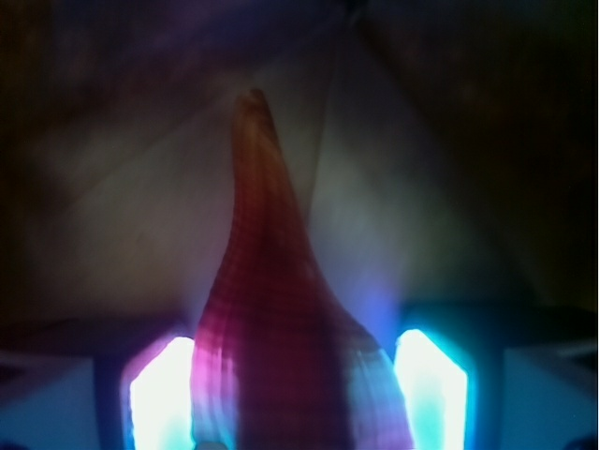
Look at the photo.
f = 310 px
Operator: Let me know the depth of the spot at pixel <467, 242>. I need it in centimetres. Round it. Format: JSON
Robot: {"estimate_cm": 9}
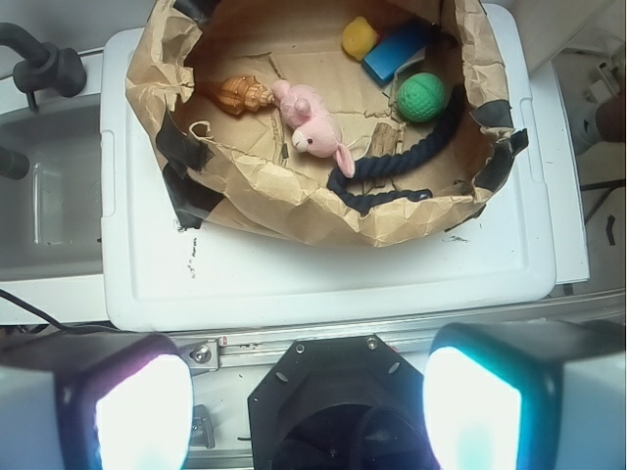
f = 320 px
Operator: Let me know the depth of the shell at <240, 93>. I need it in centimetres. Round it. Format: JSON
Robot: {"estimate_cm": 28}
